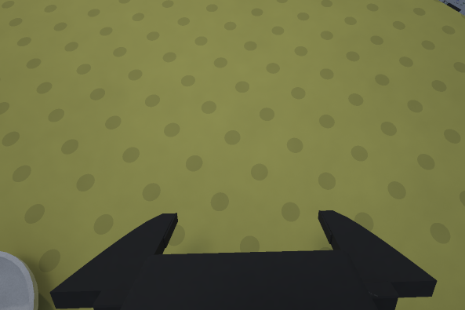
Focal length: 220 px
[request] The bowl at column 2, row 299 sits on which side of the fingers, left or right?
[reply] Left.
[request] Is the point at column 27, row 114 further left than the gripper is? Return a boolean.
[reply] True
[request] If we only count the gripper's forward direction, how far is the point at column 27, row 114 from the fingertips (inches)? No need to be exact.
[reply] 5 inches.
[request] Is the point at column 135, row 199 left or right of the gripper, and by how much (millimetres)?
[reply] 98 millimetres left.
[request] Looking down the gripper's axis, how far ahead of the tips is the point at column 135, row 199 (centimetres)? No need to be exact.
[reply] 6 centimetres.
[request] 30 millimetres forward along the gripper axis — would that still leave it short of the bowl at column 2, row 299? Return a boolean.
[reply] False
